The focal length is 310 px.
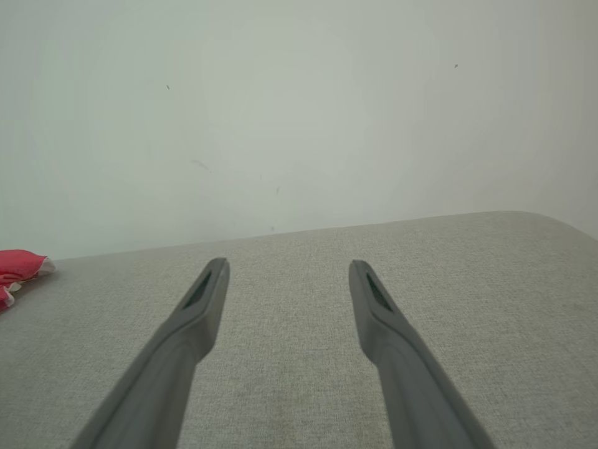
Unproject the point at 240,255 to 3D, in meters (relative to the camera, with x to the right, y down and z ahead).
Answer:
(-0.075, 0.040, 0.390)

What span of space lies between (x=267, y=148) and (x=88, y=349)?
19.09 inches

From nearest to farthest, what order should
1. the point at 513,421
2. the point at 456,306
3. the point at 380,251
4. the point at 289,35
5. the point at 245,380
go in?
the point at 513,421 → the point at 245,380 → the point at 456,306 → the point at 380,251 → the point at 289,35

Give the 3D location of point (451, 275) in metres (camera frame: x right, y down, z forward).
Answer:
(0.150, 0.050, 0.305)

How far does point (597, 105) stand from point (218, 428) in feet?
2.725

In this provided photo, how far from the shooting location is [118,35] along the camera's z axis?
0.563 meters

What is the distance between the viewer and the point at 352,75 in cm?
58.0

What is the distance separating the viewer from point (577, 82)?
0.570 m

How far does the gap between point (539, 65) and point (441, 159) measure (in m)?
0.235

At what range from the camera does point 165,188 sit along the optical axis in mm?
696

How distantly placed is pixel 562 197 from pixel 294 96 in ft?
2.061

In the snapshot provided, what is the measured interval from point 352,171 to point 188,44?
0.406 metres

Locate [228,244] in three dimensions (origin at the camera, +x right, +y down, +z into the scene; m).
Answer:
(-0.101, 0.028, 0.432)

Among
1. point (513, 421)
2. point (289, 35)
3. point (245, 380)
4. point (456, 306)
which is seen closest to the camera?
point (513, 421)

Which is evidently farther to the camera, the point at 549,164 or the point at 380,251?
the point at 549,164

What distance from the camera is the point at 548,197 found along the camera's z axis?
678 millimetres

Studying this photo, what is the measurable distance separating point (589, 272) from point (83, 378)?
460 millimetres

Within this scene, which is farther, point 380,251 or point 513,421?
point 380,251

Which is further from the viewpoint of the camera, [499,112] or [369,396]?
[499,112]

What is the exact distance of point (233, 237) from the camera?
74.0 cm

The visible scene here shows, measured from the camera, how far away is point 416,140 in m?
0.630

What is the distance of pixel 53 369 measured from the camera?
0.805 ft

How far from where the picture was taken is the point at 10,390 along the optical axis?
23.1 cm
